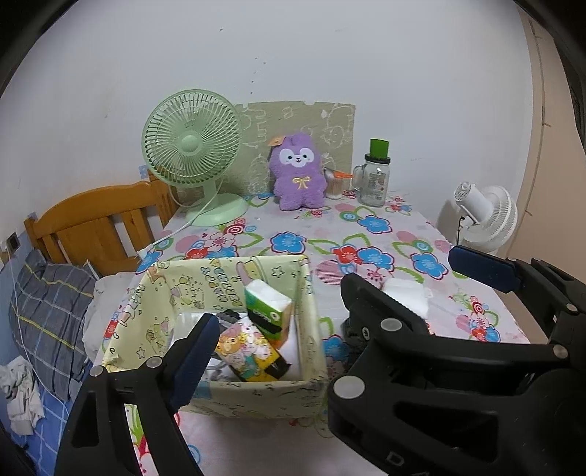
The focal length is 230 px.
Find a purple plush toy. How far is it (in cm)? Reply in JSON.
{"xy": [296, 162], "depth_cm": 54.5}
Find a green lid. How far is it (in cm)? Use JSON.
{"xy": [379, 147], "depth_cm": 51.1}
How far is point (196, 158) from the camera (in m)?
0.39
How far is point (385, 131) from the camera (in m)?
0.61
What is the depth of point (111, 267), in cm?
70.5
